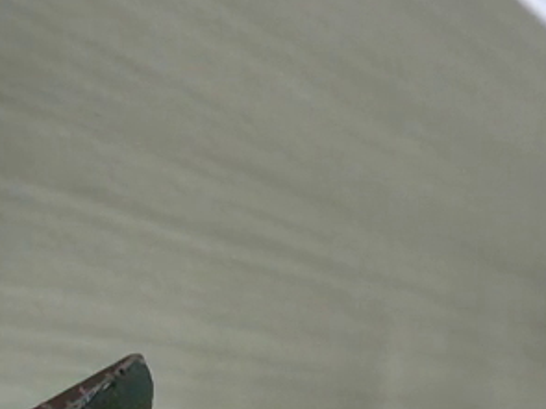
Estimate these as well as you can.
Query: Range to point (161,217), in cm?
Result: 40.3 centimetres
Query: Between point (95,243) and point (474,332), how much farther out is the latter, in cm?
Result: 18.0 centimetres
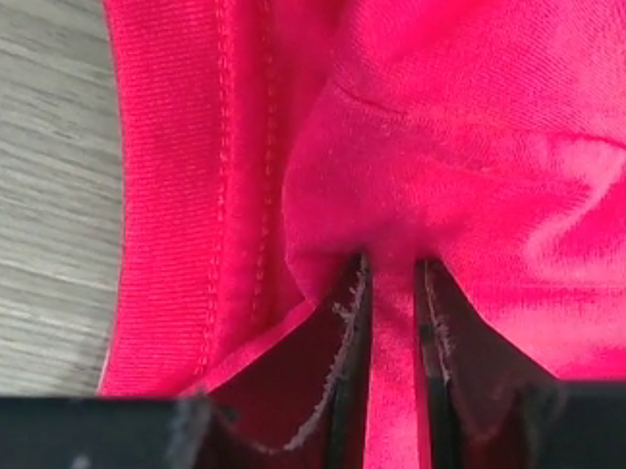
Query: Range to point (267,159), in cm?
Result: 13.7 centimetres
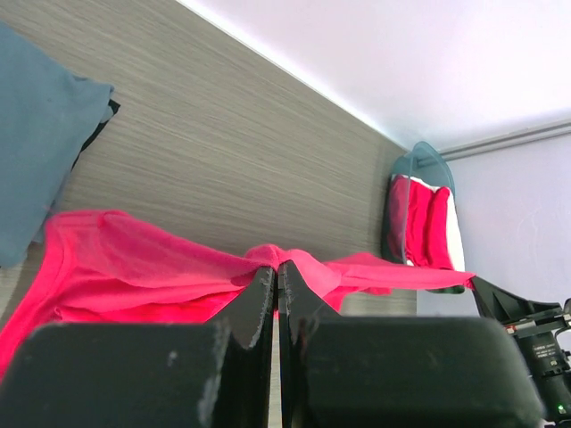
Query: Range to point (252,45), in cm?
Result: 62.4 centimetres
